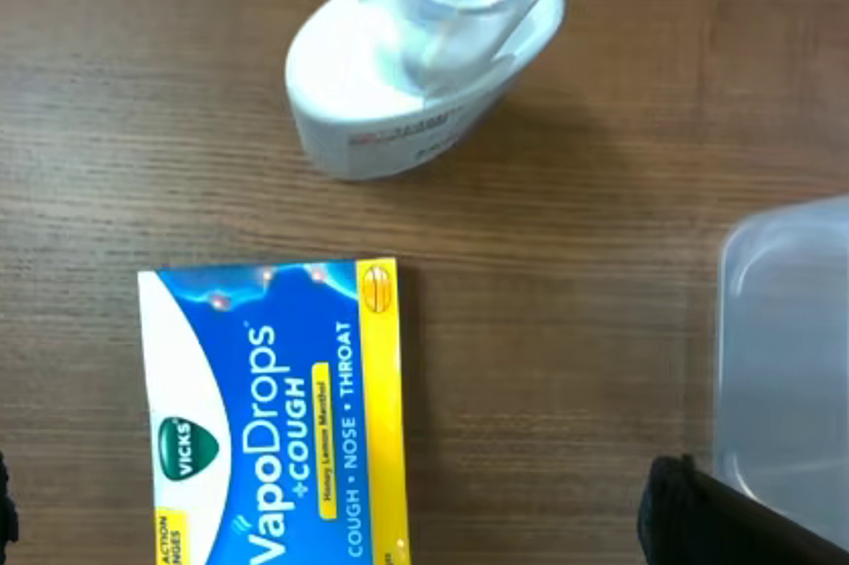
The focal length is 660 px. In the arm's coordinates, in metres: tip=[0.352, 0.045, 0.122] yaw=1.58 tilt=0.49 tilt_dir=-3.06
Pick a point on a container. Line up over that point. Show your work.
Container: pixel (847, 268)
Going straight down, the gripper lands at: (340, 377)
Gap right in the picture ~ 0.173 m
Gap up in the picture ~ 0.034 m
Picture right, in the arm's axes = (cos(yaw), sin(yaw)) = (cos(1.58), sin(1.58)) = (-0.009, 1.000)
Picture up, in the arm's axes = (-sin(yaw), cos(yaw)) = (-1.000, -0.009)
Move = gap right * picture right + gap up * picture up = 0.173 * (-0.009, 1.000) + 0.034 * (-1.000, -0.009) = (-0.036, 0.173) m
Target = tip + move = (0.352, 0.045) + (-0.036, 0.173) = (0.316, 0.218) m
Distance to move = sqrt((-0.036)**2 + 0.173**2) = 0.177 m
Lined up already (within 0.02 m)? 0.177 >= 0.02, so no
